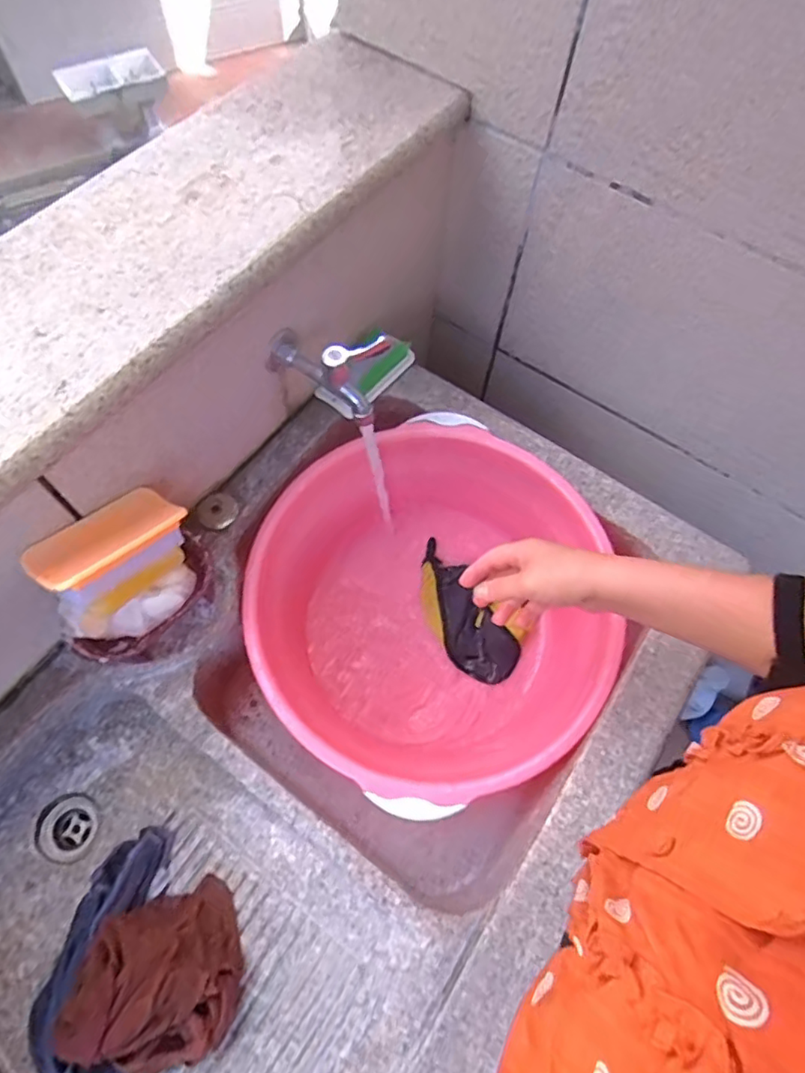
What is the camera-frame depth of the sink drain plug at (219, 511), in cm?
68.9
